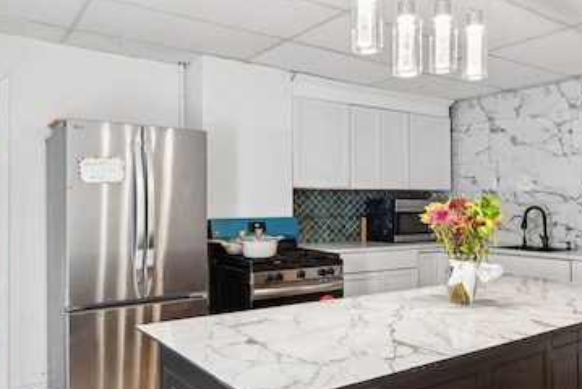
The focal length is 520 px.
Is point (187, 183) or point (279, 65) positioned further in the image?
point (279, 65)

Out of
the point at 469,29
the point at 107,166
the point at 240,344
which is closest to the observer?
the point at 240,344

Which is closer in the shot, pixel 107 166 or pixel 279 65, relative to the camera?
pixel 107 166

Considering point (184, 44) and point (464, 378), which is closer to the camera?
point (464, 378)

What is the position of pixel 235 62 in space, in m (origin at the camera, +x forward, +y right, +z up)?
(4.02, -0.42, 1.02)

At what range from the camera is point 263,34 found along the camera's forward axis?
11.1 feet

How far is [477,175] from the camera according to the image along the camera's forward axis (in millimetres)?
5383

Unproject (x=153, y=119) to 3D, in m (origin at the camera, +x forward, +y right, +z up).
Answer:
(3.99, -1.05, 0.58)

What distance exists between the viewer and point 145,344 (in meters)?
3.27

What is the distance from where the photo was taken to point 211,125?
12.9ft

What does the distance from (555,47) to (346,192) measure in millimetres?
2259

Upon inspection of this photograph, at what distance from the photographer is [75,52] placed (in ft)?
12.1

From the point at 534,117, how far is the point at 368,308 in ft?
11.6

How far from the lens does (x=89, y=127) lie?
306 cm

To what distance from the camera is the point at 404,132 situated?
514 centimetres

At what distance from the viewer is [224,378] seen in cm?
137

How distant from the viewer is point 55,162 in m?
3.25

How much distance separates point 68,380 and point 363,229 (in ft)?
9.90

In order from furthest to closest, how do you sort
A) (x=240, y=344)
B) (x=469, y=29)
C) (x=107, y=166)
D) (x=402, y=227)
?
(x=402, y=227) > (x=107, y=166) > (x=469, y=29) > (x=240, y=344)

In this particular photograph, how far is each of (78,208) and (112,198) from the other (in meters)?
0.20

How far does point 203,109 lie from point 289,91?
0.80 metres

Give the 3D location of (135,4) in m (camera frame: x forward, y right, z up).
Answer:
(2.88, -0.86, 1.05)

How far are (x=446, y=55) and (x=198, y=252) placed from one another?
6.89 ft
